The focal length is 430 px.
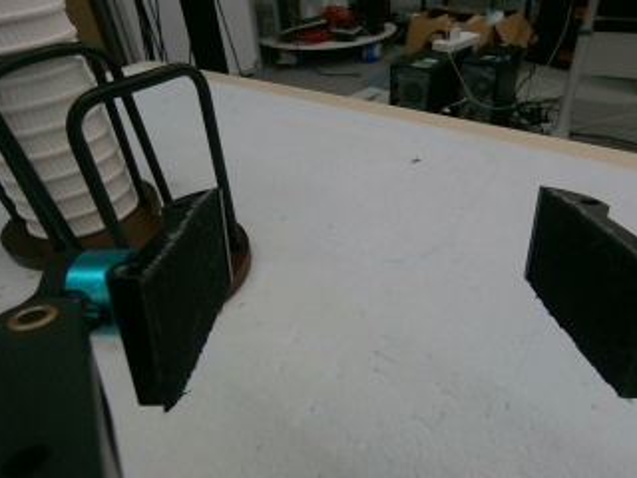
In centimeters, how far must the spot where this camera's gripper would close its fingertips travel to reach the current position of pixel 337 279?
15.1

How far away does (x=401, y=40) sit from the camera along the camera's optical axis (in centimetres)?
312.3

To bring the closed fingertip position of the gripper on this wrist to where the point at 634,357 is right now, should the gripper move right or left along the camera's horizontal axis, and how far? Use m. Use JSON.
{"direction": "right", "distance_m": 0.038}

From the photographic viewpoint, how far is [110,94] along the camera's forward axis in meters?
0.176

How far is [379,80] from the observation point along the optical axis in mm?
2517

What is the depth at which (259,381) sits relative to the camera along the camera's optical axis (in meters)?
0.211

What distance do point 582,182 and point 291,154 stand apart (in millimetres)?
244

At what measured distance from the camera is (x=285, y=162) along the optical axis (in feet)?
1.282

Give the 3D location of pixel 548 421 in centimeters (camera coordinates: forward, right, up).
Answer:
(17.9, 9.9, -7.8)

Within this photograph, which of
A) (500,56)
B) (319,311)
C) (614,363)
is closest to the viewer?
(614,363)

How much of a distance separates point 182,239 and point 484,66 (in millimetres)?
1764

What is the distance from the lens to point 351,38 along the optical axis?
2.813m

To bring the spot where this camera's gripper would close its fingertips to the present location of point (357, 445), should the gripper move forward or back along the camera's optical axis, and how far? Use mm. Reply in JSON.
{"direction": "forward", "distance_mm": 69}

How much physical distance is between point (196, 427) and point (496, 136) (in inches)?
13.88

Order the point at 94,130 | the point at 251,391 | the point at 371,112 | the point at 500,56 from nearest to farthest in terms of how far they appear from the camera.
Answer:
the point at 251,391, the point at 94,130, the point at 371,112, the point at 500,56

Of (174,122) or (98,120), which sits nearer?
(98,120)

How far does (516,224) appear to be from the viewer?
0.944ft

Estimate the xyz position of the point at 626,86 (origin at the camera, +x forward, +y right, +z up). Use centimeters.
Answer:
(211.6, 158.3, 78.4)

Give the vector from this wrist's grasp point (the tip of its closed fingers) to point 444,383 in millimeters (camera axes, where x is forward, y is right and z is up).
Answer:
(87, 44, -61)

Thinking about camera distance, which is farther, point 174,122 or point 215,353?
point 174,122

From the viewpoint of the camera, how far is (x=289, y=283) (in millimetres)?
263

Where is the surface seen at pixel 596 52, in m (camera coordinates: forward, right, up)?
(1.467, 0.987, 0.661)

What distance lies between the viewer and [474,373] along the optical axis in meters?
0.201

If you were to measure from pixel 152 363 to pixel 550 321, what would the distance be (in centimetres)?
21.1

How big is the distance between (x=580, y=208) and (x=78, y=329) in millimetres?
93

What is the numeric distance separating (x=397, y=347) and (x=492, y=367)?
0.047m
